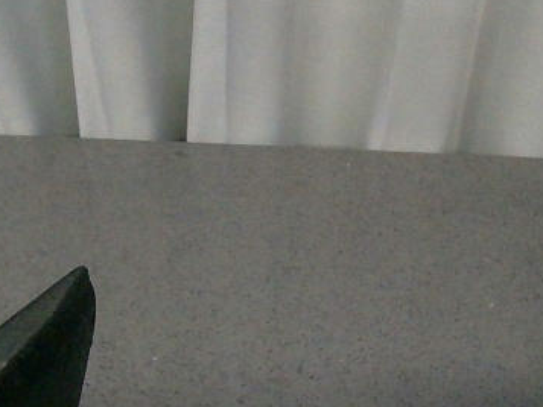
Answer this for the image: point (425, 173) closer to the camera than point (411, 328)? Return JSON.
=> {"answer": false}
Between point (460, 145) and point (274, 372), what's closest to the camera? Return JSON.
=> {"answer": "point (274, 372)"}
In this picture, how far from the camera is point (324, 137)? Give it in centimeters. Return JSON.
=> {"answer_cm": 67.7}
